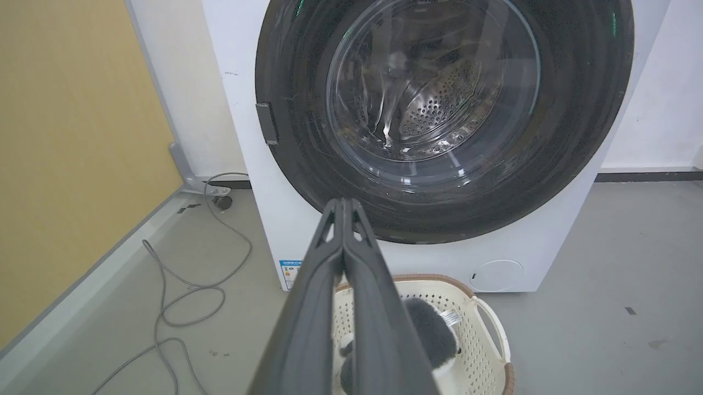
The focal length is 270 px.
1. Could you tell me how far apart the point at (456, 163) and the point at (533, 305) really are? (Unit: centimeters)
about 44.1 cm
2. Is the point at (230, 322) or the point at (523, 100) the nearer one?
the point at (523, 100)
3. How long would a straight line from the point at (230, 322) to the point at (430, 252) be? (Unit: centimeters)
about 51.8 cm
4. How far is the point at (303, 78) away from the point at (523, 100)? (Unit: centimeters)
about 33.4 cm
5. Where along the depth axis is the point at (303, 78), counting from the camera? (Unit: centimeters)
about 38.3 cm
6. What's the camera depth reading for the point at (533, 305)? (Unit: centimeters)
about 63.3 cm
7. Estimate the distance between the camera and the point at (430, 252). (Unit: centimeters)
about 57.1 cm
8. How far away does the point at (456, 163) sit from the point where this was shot? (Unit: centimeters)
about 48.3 cm
